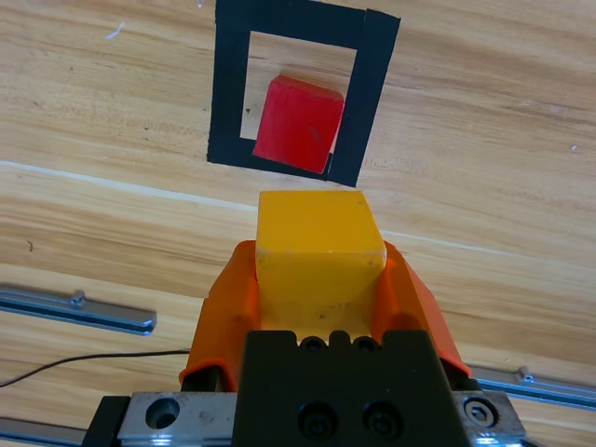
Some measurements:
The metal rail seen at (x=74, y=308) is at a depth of 29.9 centimetres.
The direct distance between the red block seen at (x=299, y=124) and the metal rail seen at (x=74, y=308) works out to 24.6 centimetres.
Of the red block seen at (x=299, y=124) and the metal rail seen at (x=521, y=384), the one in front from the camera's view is the red block.
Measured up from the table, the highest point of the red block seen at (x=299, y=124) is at 4.2 centimetres.
